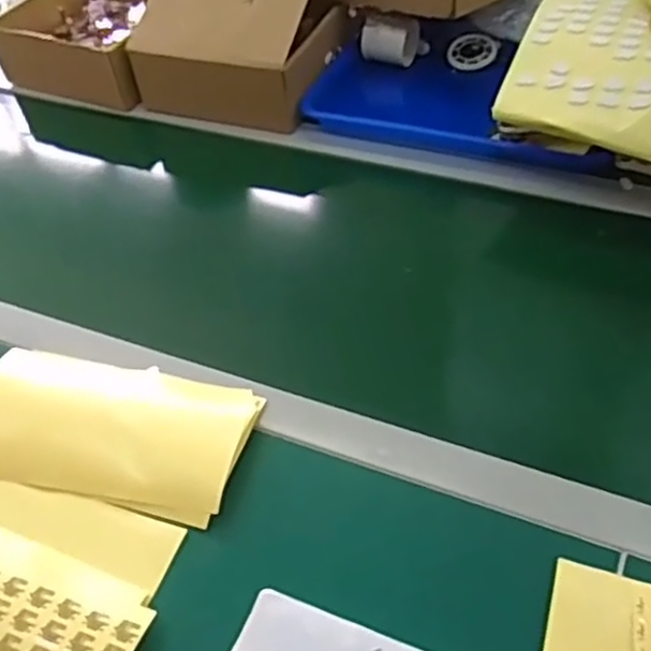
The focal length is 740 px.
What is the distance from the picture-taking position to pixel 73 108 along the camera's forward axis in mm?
940

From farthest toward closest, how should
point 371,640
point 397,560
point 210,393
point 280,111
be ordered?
1. point 280,111
2. point 210,393
3. point 397,560
4. point 371,640

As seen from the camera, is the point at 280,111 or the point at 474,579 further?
the point at 280,111

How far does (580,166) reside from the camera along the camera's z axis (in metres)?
0.727

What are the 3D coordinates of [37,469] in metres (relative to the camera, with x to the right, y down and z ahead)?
(-0.219, 0.112, 0.558)

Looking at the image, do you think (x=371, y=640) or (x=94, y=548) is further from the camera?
(x=94, y=548)

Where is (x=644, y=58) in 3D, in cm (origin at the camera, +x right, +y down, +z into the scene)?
(26.8, -22.0, 63.5)

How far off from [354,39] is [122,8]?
0.298 metres

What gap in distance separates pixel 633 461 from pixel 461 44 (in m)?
0.613

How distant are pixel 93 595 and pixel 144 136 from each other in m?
0.600

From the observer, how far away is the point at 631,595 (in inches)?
17.43

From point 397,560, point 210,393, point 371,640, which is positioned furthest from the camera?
point 210,393

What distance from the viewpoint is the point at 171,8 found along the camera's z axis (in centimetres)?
83.4

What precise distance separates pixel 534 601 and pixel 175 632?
237 mm

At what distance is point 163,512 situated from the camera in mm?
520

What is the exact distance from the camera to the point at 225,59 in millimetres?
799

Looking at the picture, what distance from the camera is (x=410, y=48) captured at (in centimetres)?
88.5

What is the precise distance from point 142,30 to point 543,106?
44.7 cm

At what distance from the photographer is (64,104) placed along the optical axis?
0.938 meters

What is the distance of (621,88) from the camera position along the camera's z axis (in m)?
0.639

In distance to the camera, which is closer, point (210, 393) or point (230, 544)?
point (230, 544)

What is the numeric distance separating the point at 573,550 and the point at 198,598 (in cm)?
25.3

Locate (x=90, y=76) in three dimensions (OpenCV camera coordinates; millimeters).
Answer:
(-266, -277, 876)
